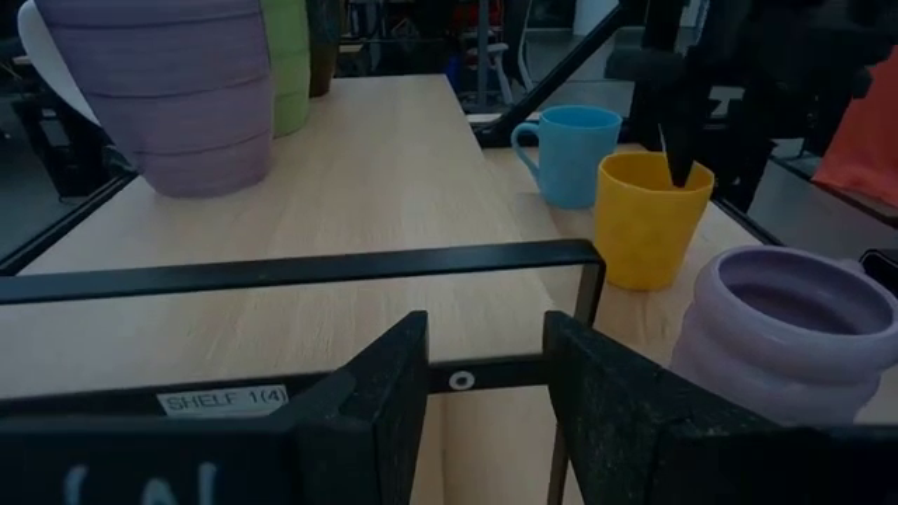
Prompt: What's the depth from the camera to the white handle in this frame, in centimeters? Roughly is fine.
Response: 18

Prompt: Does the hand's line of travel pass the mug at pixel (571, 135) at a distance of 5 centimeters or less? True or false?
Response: false

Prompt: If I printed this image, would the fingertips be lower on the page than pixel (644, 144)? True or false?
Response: true

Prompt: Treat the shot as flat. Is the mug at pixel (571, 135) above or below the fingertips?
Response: above

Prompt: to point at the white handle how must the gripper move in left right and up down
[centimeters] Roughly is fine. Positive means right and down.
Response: -18, -8

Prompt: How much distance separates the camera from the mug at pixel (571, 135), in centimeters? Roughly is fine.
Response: 48

